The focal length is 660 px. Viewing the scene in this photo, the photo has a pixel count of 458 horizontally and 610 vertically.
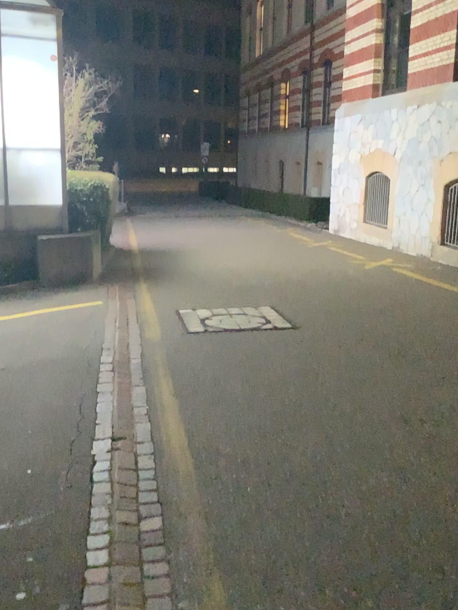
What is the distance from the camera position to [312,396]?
4.49 metres

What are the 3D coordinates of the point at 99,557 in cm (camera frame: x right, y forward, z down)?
(-51, 267, 100)

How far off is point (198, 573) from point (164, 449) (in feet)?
3.72

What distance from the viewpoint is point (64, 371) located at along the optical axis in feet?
16.4

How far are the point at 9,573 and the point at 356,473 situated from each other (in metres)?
1.70

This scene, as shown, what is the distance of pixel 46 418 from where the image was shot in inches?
163

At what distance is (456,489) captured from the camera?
126 inches

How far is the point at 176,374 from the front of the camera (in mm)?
4913

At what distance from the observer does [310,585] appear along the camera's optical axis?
8.27ft

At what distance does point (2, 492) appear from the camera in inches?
128

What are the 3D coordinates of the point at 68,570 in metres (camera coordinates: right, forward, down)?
(-0.62, 2.61, 1.02)

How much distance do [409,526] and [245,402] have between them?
1.67m

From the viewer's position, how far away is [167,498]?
125 inches

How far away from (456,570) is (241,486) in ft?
3.53

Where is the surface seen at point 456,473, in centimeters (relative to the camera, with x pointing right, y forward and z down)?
(115, 336, 86)

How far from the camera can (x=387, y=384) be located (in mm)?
4690
